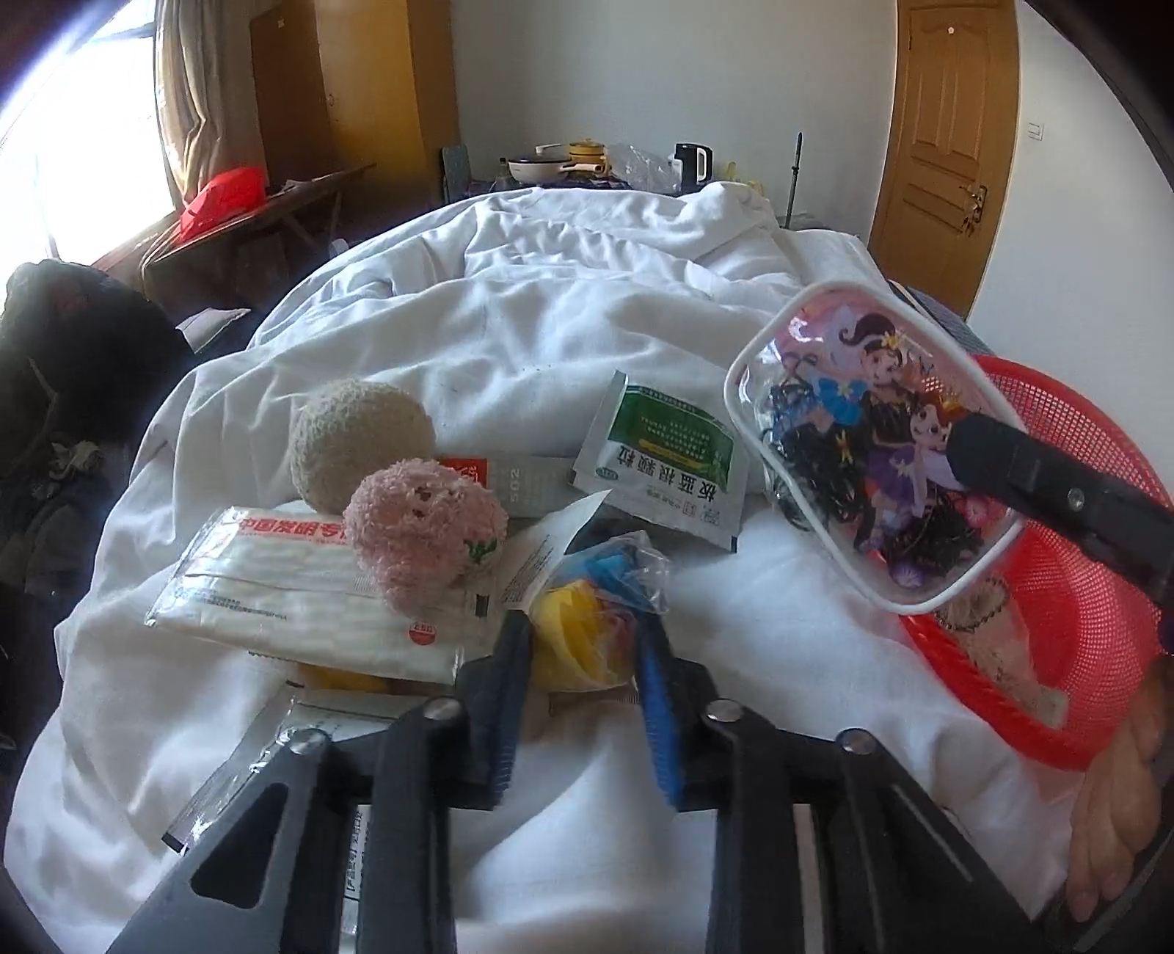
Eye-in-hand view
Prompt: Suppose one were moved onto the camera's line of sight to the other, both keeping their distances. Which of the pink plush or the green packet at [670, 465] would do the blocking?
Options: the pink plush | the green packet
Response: the pink plush

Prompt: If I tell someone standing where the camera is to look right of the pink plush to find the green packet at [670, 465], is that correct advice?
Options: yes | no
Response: yes

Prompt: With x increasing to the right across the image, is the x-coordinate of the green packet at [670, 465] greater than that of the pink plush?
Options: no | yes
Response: yes

